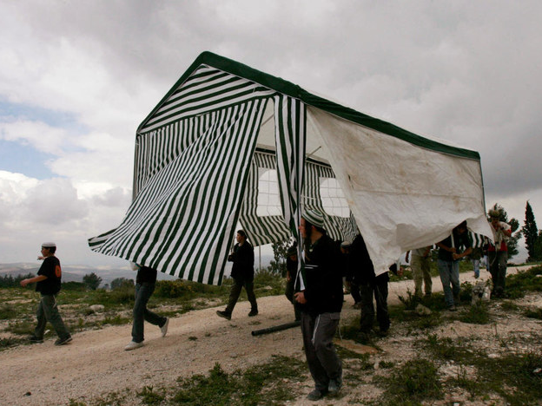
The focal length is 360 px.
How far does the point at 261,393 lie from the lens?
155 inches

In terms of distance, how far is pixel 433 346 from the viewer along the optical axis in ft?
16.2

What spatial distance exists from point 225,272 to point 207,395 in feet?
4.39

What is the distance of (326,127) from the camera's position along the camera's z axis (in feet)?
16.1

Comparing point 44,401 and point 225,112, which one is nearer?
point 44,401

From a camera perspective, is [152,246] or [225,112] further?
[225,112]

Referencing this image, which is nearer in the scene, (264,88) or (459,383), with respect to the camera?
(459,383)

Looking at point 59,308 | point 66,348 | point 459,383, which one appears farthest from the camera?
point 59,308

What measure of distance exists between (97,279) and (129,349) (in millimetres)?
33644

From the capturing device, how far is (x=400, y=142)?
5813 millimetres

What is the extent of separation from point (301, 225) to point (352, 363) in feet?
6.55

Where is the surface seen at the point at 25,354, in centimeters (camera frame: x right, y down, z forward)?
(-430, 265, 624)

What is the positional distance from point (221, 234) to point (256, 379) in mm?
1775

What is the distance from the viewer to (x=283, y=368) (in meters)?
4.63

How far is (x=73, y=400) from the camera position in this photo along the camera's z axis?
4.01 m

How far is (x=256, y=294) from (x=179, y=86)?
25.8 feet

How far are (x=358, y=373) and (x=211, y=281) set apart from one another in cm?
205

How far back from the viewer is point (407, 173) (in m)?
5.78

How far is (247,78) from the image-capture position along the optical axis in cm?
512

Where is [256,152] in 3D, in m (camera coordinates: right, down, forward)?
(-0.36, -1.29, 9.09)

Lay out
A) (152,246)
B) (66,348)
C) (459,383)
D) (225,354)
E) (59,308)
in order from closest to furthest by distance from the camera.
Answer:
1. (459,383)
2. (152,246)
3. (225,354)
4. (66,348)
5. (59,308)

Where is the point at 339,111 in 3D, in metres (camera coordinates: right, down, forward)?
(0.94, -1.27, 4.99)

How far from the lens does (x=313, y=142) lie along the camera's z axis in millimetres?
8925
